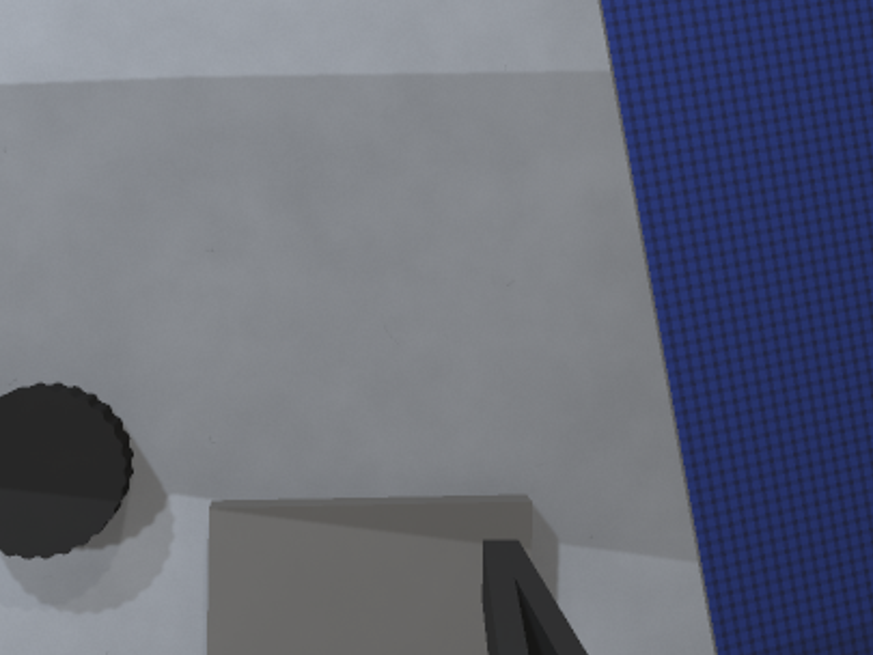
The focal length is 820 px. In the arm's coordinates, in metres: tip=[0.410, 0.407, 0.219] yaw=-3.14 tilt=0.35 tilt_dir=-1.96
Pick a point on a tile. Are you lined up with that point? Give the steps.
Tile: pixel (352, 636)
Where the gripper would land: (272, 360)
Offset right in the picture ≈ 0.025 m
Offset up in the picture ≈ -0.093 m
Picture right, in the arm's axes = (cos(yaw), sin(yaw)) = (cos(-3.14), sin(-3.14)) = (-1.000, -0.002)
Picture up, in the arm's axes = (-sin(yaw), cos(yaw)) = (0.002, -1.000)
Move = offset right × picture right + offset up × picture up = 0.025 × (-1.000, -0.002) + (-0.093) × (0.002, -1.000) = (-0.025, 0.093) m
Goal = tip + move = (0.410, 0.407) + (-0.025, 0.093) = (0.385, 0.500) m
Length of the move = √((-0.025)² + 0.093²) = 0.096 m
Lined up (within 0.02 m)? 0.096 ≥ 0.02, so no
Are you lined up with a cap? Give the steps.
Cap: pixel (39, 470)
Where the gripper would land: (272, 360)
Offset right in the picture ≈ -0.074 m
Offset up in the picture ≈ -0.031 m
Picture right, in the arm's axes = (cos(yaw), sin(yaw)) = (cos(-3.14), sin(-3.14)) = (-1.000, -0.002)
Picture up, in the arm's axes = (-sin(yaw), cos(yaw)) = (0.002, -1.000)
Move = offset right × picture right + offset up × picture up = -0.074 × (-1.000, -0.002) + (-0.031) × (0.002, -1.000) = (0.074, 0.031) m
Goal = tip + move = (0.410, 0.407) + (0.074, 0.031) = (0.484, 0.438) m
Length of the move = √(0.074² + 0.031²) = 0.080 m
Lined up (within 0.02 m)? 0.080 ≥ 0.02, so no
